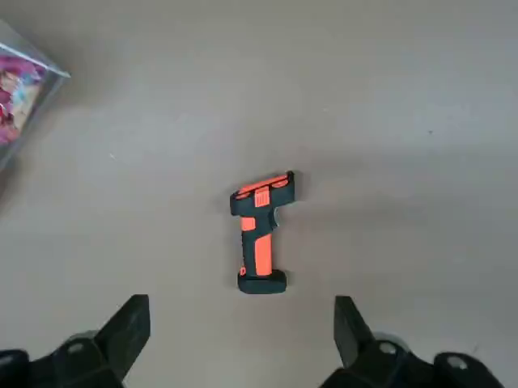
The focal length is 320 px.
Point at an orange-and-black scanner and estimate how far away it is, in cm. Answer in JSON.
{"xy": [260, 234], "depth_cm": 47.7}
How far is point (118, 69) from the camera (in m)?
0.481
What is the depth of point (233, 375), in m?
0.558
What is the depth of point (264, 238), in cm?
48.1
